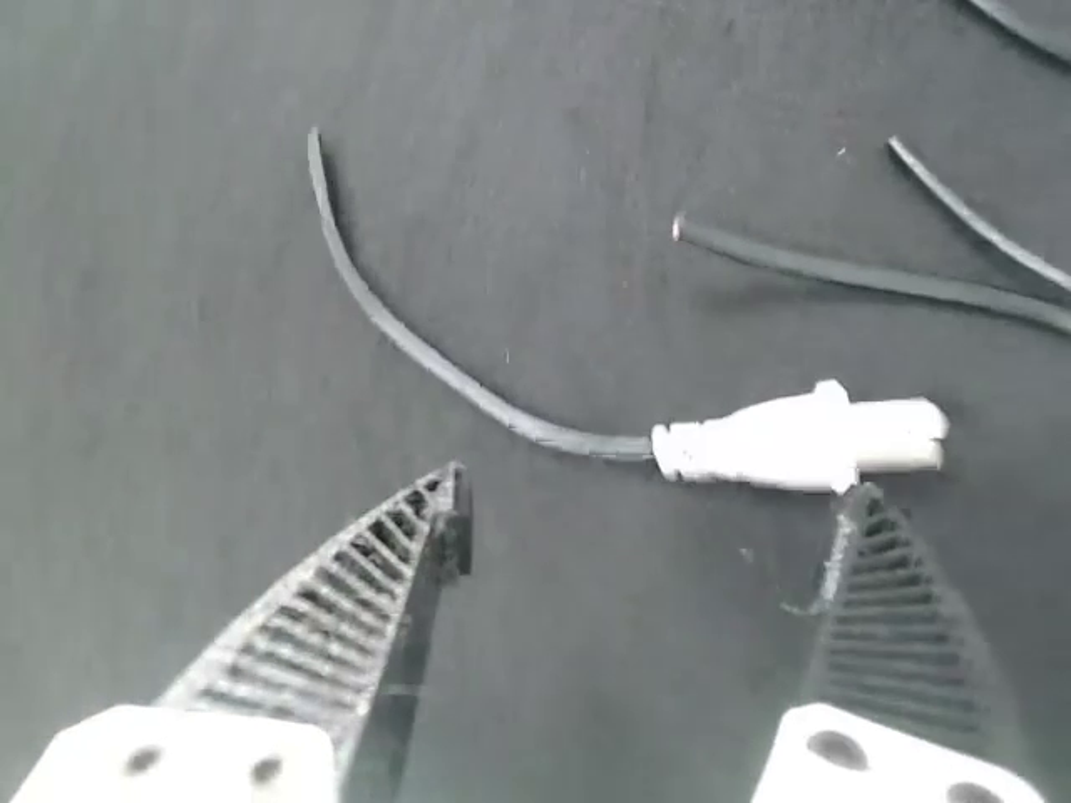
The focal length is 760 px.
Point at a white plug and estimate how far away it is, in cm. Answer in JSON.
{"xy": [812, 442], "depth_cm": 15.4}
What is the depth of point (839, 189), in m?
0.17
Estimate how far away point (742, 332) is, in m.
0.17
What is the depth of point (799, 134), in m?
0.17
